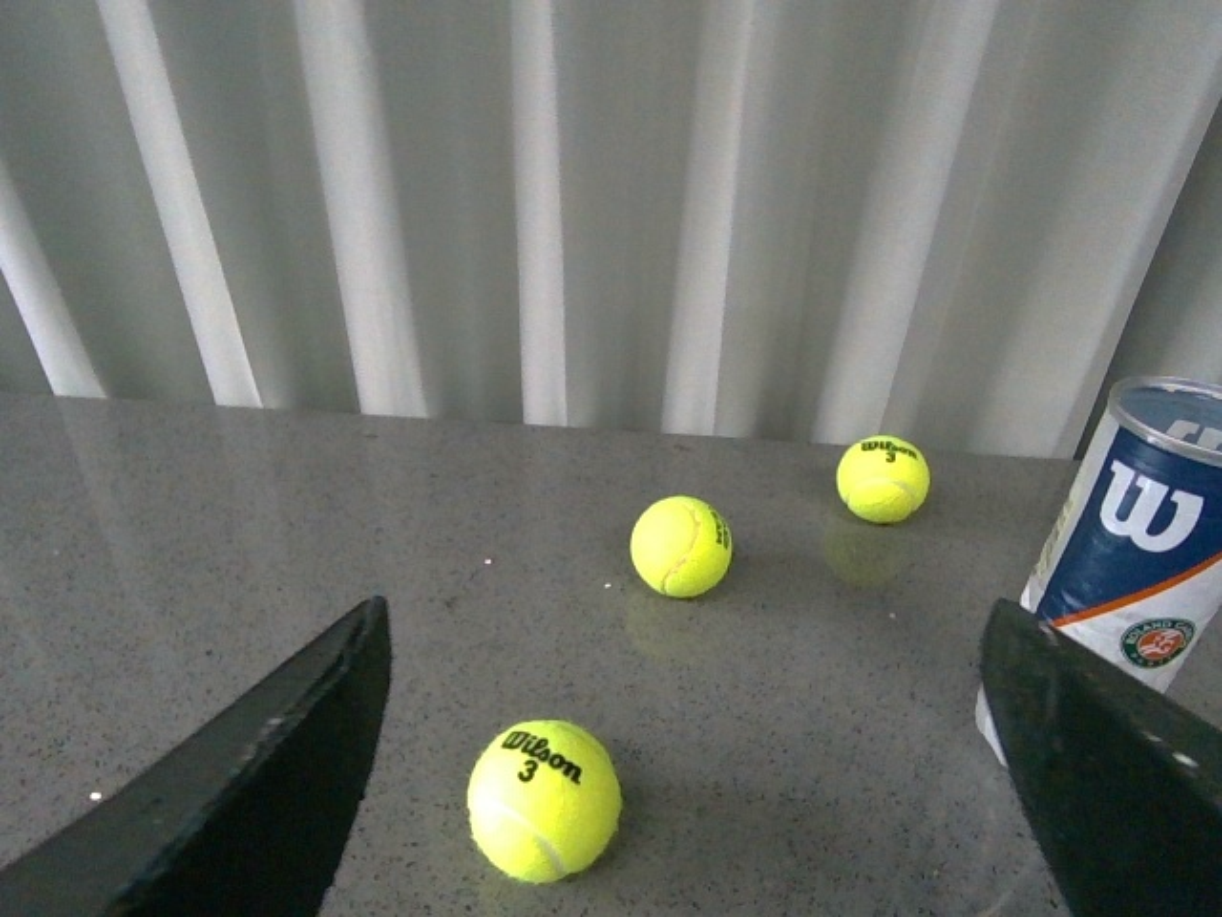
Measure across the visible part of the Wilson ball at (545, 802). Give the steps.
True size ≈ 6.8 cm
Endpoints: (466, 802), (623, 802)
Apparent size = 623 − 466 = 157 px
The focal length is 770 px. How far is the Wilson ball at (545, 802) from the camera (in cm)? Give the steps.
Distance = focal length × true size / apparent size = 770 × 6.8 / 157 = 33.4 cm
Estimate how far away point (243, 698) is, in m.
0.078
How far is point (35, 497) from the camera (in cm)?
57.6
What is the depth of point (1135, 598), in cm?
32.2
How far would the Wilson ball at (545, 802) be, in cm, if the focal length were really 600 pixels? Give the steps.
Distance = focal length × true size / apparent size = 600 × 6.8 / 157 = 26.0 cm
